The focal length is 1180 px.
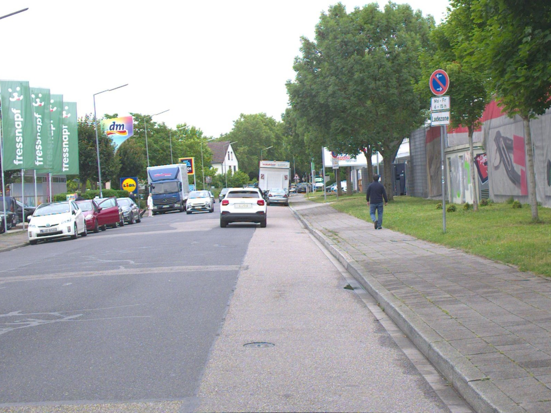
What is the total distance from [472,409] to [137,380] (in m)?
2.70

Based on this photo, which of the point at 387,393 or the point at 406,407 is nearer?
the point at 406,407

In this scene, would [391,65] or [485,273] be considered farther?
[391,65]

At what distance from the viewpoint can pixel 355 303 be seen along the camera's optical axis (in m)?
15.6

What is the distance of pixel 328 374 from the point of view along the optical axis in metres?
9.51

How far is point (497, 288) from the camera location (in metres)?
14.7

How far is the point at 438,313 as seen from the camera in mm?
12552

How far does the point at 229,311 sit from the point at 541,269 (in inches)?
187

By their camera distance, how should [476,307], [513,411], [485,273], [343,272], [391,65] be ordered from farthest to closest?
1. [391,65]
2. [343,272]
3. [485,273]
4. [476,307]
5. [513,411]

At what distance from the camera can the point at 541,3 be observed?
16.8m

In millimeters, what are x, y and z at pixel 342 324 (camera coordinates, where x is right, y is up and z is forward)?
(742, -1308, 13148)

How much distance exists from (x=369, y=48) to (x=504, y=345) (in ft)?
161

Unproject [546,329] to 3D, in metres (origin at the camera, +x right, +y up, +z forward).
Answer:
(2.45, -1.10, 10.66)

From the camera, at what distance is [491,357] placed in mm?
9346

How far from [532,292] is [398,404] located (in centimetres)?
584

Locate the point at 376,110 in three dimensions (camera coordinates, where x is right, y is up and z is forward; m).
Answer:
(4.92, 4.64, 57.56)

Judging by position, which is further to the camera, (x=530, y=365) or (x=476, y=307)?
(x=476, y=307)

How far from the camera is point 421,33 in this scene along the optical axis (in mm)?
58577

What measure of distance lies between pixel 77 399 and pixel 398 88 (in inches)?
2112

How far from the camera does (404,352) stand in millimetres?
10964

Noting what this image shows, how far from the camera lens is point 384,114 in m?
57.6

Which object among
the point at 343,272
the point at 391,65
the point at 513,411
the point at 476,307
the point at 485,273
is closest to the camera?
the point at 513,411

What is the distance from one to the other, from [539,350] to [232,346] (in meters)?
3.05
